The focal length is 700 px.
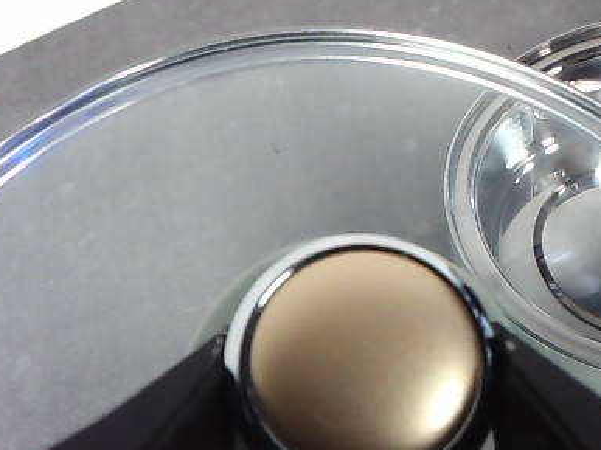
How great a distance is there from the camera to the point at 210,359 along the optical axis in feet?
0.38

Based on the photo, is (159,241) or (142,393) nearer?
(142,393)

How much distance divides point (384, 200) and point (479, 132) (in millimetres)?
141

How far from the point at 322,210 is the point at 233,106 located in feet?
0.52

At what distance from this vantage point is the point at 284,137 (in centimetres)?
63.0

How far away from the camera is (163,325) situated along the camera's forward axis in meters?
0.59

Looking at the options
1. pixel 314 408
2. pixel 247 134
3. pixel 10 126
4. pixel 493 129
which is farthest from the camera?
pixel 10 126

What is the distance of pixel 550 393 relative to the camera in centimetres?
10.0

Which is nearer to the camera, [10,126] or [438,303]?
[438,303]

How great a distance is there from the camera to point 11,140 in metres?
0.18

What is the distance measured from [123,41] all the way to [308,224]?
36.1cm

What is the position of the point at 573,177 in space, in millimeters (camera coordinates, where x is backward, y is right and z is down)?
(-447, 178, -31)

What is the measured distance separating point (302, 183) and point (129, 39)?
12.72 inches

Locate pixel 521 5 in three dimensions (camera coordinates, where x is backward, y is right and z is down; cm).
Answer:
(-64.8, 20.8, -20.8)

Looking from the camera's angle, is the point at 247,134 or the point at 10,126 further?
the point at 10,126

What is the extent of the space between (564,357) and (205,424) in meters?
0.30

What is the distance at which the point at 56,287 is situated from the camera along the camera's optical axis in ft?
2.10

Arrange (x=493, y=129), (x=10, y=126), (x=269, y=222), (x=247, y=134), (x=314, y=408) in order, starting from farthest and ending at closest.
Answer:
(x=10, y=126) > (x=247, y=134) > (x=269, y=222) > (x=493, y=129) > (x=314, y=408)

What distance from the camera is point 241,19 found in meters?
0.76

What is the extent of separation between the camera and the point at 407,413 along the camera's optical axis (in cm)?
10.2

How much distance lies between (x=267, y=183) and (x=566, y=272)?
0.27 meters

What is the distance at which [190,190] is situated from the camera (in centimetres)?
64.1

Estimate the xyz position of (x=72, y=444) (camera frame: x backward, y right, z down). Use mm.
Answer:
(-92, -28, 27)
